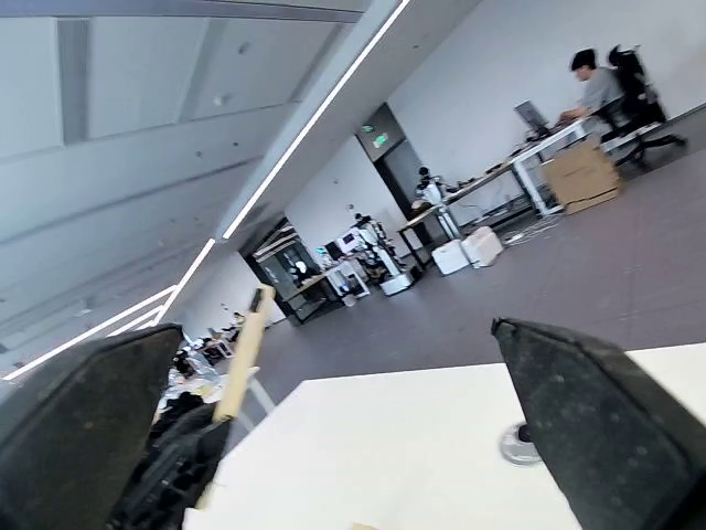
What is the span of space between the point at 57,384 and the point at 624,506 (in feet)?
0.332

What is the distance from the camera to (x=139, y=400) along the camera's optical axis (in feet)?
0.250

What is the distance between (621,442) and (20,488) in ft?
0.310

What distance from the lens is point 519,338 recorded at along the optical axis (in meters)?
0.084

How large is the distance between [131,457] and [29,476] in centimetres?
2.9

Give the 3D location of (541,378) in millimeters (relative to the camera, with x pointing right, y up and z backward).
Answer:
(44, -19, -76)

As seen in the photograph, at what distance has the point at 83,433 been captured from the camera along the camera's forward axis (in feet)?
0.199

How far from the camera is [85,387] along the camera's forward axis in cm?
6.2

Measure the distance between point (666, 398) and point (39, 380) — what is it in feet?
0.354

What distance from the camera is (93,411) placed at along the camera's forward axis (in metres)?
0.063

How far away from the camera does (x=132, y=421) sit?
2.91 inches

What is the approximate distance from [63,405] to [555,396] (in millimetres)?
94

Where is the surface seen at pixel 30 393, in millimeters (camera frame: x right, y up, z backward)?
(-54, -17, -56)

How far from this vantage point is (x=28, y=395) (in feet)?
0.181

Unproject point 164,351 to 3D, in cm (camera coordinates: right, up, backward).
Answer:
(-4.7, -1.5, -8.7)

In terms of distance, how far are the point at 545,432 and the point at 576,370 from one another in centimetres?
2.0

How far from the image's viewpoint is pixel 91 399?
0.063 metres

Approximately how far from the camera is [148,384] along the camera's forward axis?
0.260 ft
